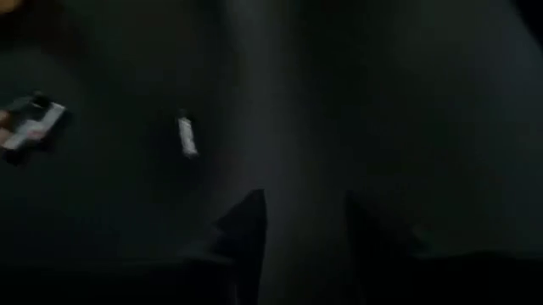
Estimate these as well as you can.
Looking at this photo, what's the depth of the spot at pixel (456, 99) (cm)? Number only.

21

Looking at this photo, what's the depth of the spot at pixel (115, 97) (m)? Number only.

0.26

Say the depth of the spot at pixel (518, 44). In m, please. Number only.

0.23

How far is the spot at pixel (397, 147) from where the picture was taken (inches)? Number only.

8

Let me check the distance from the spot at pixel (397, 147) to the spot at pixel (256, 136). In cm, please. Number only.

11

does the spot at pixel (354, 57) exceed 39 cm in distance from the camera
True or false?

False

